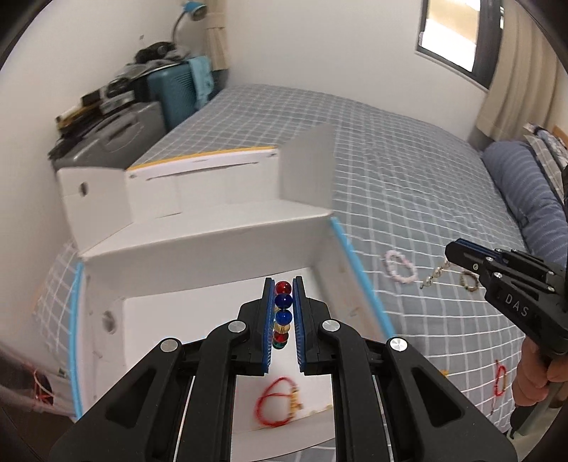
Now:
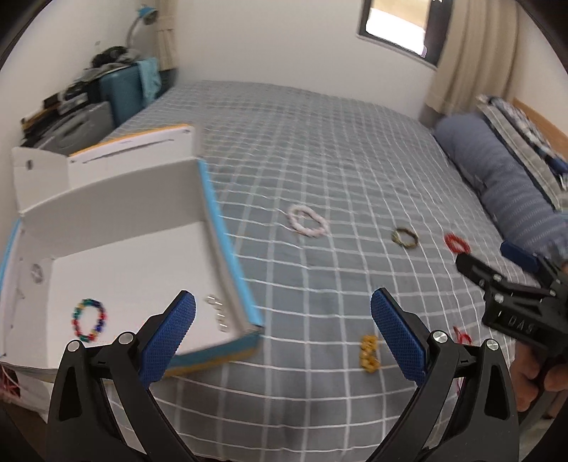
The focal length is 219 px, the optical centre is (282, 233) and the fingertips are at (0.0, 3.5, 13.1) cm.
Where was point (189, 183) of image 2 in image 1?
[314, 234]
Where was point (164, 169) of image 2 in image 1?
[292, 224]
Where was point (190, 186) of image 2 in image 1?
[313, 237]
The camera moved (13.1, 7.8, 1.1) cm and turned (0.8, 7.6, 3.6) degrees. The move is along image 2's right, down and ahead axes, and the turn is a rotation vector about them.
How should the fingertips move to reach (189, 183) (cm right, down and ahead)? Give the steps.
Match in image 1: (314, 234)
Lens distortion: too large to triangulate
Estimated depth ~ 28.0 cm
Right of the camera ~ -12.9 cm
Down from the camera ~ -7.0 cm
Offset = (right, down, depth) - fingertips = (-12.9, -7.0, 28.0) - (0.0, 3.5, 13.1) = (-12.9, -10.5, 14.9) cm
Between the fingers? no
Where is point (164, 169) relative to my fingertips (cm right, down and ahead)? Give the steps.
Match in image 1: (292, 224)
Lens distortion: too large to triangulate
Estimated depth ~ 24.8 cm
Right of the camera ~ -15.4 cm
Down from the camera ~ -8.4 cm
Offset = (right, down, depth) - fingertips = (-15.4, -8.4, 24.8) - (0.0, 3.5, 13.1) = (-15.4, -11.9, 11.7) cm
Between the fingers? no
